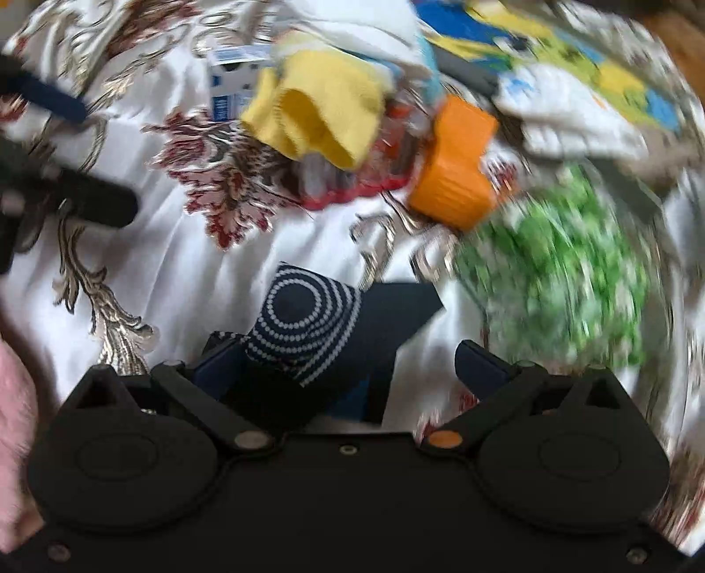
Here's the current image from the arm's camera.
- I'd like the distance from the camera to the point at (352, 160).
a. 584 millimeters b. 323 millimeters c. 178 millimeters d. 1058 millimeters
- c.
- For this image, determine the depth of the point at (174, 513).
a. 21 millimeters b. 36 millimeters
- b.
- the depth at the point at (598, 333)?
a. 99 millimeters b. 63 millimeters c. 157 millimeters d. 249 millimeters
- c.
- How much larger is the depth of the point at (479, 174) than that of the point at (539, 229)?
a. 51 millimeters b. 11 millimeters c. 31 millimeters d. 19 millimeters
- a.
